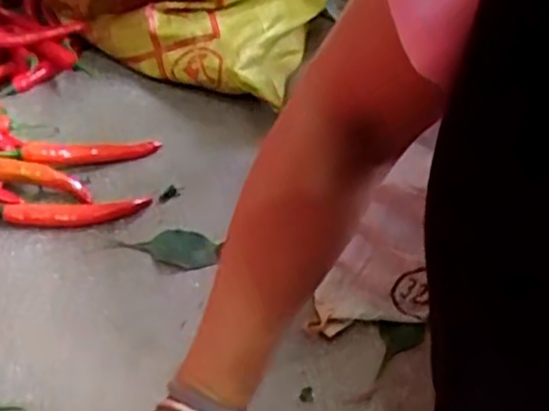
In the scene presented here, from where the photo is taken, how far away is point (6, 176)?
648 mm

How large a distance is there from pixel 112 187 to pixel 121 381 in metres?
0.21

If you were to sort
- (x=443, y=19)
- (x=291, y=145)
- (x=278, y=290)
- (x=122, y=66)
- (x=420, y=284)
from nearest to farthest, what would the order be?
(x=443, y=19), (x=291, y=145), (x=278, y=290), (x=420, y=284), (x=122, y=66)

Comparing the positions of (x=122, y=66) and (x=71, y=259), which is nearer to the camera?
(x=71, y=259)

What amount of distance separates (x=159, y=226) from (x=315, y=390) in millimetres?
218

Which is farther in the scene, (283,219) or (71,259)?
(71,259)

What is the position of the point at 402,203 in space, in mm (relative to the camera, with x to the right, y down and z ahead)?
(106, -2, 573)

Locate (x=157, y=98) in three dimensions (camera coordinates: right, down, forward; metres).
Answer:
(-0.135, -0.124, 0.797)

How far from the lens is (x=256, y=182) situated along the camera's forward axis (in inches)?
15.51

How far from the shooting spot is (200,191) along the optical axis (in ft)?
2.26

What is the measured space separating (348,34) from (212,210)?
1.139 ft

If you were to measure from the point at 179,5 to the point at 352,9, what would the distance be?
472 mm

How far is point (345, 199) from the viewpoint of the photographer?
1.294ft

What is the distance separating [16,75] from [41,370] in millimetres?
356

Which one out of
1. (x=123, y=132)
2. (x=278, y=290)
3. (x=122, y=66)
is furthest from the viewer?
(x=122, y=66)

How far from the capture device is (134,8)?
0.78 m

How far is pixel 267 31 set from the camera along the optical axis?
81.0 cm

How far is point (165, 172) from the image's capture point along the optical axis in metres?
0.70

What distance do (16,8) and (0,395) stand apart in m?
0.49

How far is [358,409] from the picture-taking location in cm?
54.5

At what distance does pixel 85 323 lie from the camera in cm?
58.0

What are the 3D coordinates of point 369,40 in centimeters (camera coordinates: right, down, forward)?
(4.8, -8.4, 35.2)
